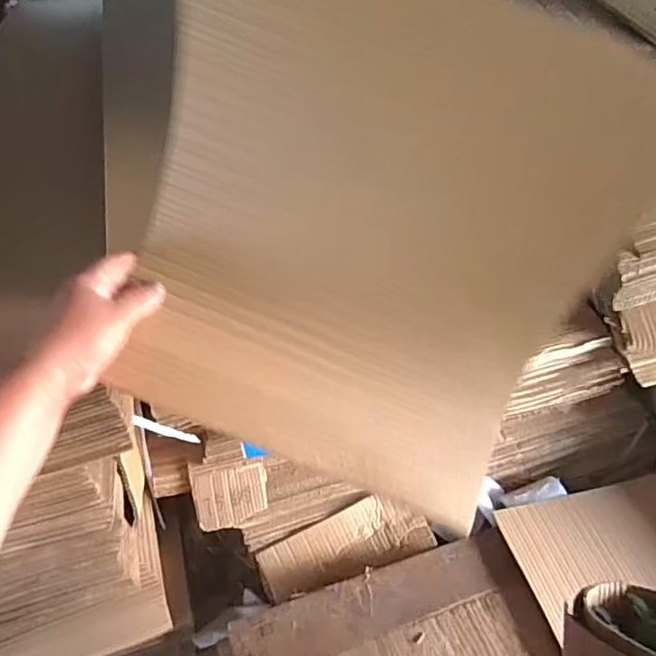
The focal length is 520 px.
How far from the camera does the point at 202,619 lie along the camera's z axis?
3.052ft

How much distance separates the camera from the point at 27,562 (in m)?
0.690

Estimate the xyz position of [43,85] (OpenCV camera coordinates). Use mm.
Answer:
(-576, -491, 1010)

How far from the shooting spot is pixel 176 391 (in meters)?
0.437

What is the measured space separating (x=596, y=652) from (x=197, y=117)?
0.543 metres

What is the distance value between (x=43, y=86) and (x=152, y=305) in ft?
2.834

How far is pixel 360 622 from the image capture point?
76.8 centimetres

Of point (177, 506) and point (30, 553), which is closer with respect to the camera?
point (30, 553)

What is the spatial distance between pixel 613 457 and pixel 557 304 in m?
0.697

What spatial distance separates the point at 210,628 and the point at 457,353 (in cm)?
73.6

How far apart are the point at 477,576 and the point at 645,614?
32.3 cm

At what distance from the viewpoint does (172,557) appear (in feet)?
3.018

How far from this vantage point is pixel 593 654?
0.461m

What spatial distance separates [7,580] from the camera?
0.692 meters

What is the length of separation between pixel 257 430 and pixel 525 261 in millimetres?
256

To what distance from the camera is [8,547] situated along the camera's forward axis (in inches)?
26.46

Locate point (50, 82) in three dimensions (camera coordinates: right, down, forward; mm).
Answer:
(-574, -508, 1029)

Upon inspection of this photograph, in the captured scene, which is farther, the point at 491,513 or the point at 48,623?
the point at 491,513

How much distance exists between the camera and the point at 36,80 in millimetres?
1012

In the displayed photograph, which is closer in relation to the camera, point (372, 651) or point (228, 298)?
point (228, 298)

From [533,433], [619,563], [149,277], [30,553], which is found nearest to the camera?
[149,277]

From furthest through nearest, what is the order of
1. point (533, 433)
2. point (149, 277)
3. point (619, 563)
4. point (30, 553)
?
point (533, 433), point (619, 563), point (30, 553), point (149, 277)

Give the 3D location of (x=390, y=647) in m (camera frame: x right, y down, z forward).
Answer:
(0.084, 0.443, 0.746)
